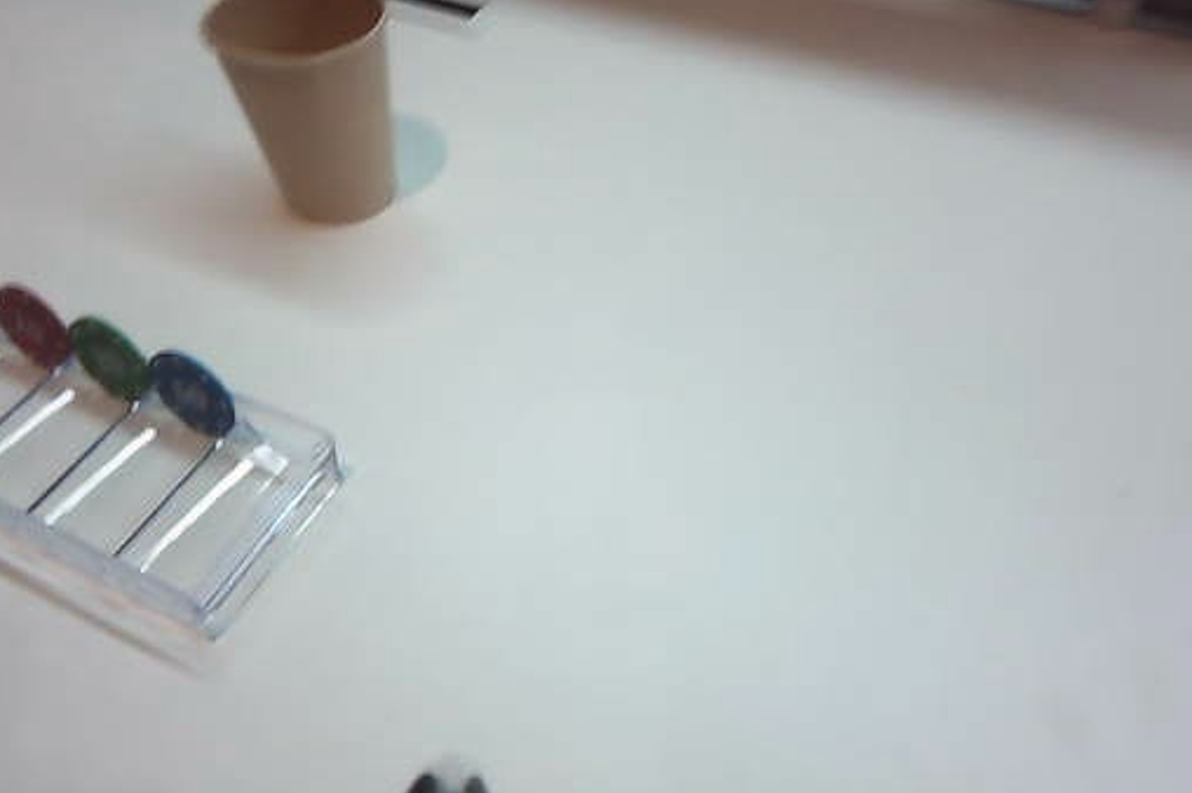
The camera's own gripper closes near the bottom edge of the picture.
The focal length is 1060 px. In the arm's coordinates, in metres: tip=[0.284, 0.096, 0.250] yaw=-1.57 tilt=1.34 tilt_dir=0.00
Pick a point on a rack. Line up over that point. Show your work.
Rack: at (69, 472)
Where the gripper would land: below the picture
Gap right in the picture ≈ -0.175 m
Gap up in the picture ≈ 0.203 m
Picture right, in the arm's axes = (cos(yaw), sin(yaw)) = (cos(-1.57), sin(-1.57)) = (0.001, -1.000)
Picture up, in the arm's axes = (-sin(yaw), cos(yaw)) = (1.000, 0.001)
Move = gap right * picture right + gap up * picture up = -0.175 * (0.001, -1.000) + 0.203 * (1.000, 0.001) = (0.203, 0.175) m
New position = tip + move = (0.284, 0.096) + (0.203, 0.175) = (0.487, 0.271) m
Distance to move = sqrt(0.203^2 + 0.175^2) = 0.268 m
Lined up before the move (within 0.02 m)? 0.268 >= 0.02, so no
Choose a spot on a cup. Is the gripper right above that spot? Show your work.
Cup: at (306, 95)
Where the gripper would land: below the picture
Gap right in the picture ≈ -0.098 m
Gap up in the picture ≈ 0.334 m
Picture right, in the arm's axes = (cos(yaw), sin(yaw)) = (cos(-1.57), sin(-1.57)) = (0.001, -1.000)
Picture up, in the arm's axes = (-sin(yaw), cos(yaw)) = (1.000, 0.001)
Move = gap right * picture right + gap up * picture up = -0.098 * (0.001, -1.000) + 0.334 * (1.000, 0.001) = (0.334, 0.098) m
New position = tip + move = (0.284, 0.096) + (0.334, 0.098) = (0.618, 0.194) m
Distance to move = sqrt(0.334^2 + 0.098^2) = 0.348 m
Lined up (within 0.02 m)? 0.348 >= 0.02, so no
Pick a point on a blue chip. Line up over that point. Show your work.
Blue chip: at (188, 392)
Where the gripper would land: below the picture
Gap right in the picture ≈ -0.132 m
Gap up in the picture ≈ 0.226 m
Picture right, in the arm's axes = (cos(yaw), sin(yaw)) = (cos(-1.57), sin(-1.57)) = (0.001, -1.000)
Picture up, in the arm's axes = (-sin(yaw), cos(yaw)) = (1.000, 0.001)
Move = gap right * picture right + gap up * picture up = -0.132 * (0.001, -1.000) + 0.226 * (1.000, 0.001) = (0.226, 0.132) m
New position = tip + move = (0.284, 0.096) + (0.226, 0.132) = (0.510, 0.228) m
Distance to move = sqrt(0.226^2 + 0.132^2) = 0.262 m
Lined up before the move (within 0.02 m)? 0.262 >= 0.02, so no
